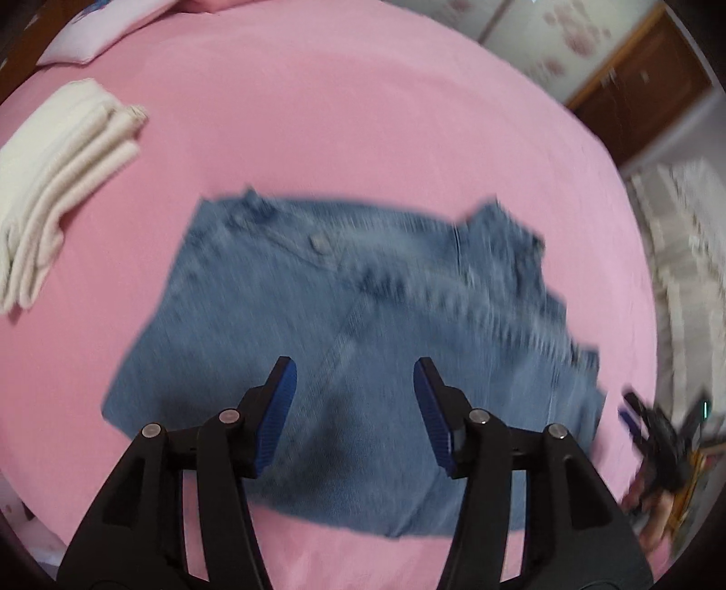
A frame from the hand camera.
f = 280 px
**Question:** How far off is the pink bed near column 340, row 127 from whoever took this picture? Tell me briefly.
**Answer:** Close to 35.0 centimeters.

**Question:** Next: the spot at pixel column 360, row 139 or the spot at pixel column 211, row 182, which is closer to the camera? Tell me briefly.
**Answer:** The spot at pixel column 211, row 182.

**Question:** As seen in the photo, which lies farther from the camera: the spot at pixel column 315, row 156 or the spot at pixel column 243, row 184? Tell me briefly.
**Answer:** Farther: the spot at pixel column 315, row 156

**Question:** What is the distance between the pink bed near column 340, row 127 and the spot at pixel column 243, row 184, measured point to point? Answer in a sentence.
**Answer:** They're about 17.3 centimeters apart.

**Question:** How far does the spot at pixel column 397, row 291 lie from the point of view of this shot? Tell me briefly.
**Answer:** Roughly 26.0 centimeters from the viewpoint.

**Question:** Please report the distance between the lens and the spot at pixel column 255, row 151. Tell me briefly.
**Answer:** 29.5 centimeters, roughly.

